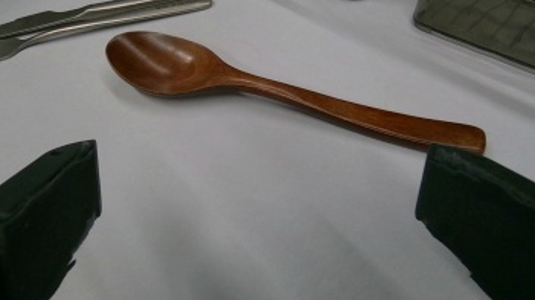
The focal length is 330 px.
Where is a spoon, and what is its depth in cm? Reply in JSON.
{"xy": [162, 63], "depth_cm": 17.2}
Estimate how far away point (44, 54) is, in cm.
21.3
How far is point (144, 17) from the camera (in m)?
0.22
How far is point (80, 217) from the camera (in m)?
0.07
